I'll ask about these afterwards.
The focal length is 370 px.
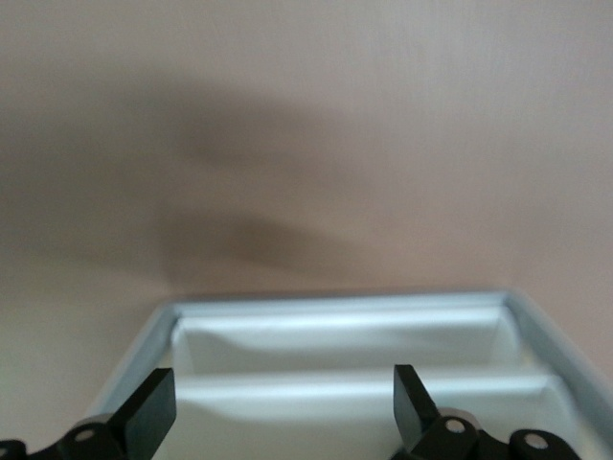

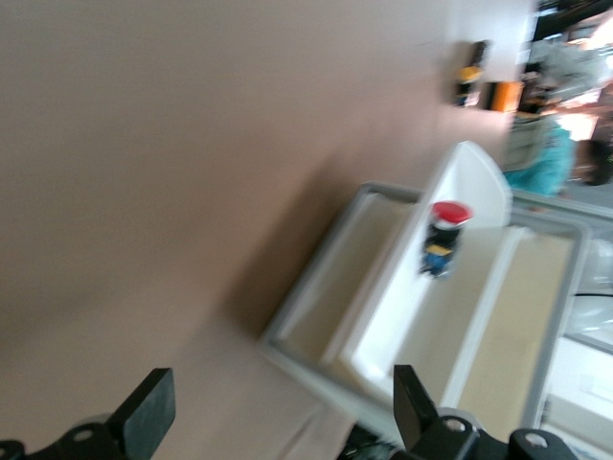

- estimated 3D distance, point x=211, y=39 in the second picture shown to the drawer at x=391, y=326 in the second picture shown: 12.9 inches
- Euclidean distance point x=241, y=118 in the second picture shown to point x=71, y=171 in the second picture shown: 5.9 inches
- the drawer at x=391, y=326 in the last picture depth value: 16.2 inches
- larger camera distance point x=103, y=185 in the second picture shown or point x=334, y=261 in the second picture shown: point x=334, y=261 in the second picture shown
